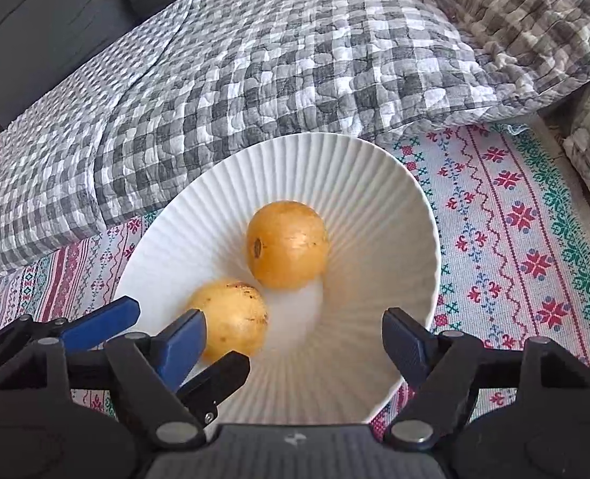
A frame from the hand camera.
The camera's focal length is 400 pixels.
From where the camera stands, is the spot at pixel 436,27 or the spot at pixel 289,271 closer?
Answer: The spot at pixel 289,271.
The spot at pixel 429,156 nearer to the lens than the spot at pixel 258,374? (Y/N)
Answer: N.
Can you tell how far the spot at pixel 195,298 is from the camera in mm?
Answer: 219 millimeters.
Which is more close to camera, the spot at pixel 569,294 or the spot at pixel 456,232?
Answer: The spot at pixel 569,294.
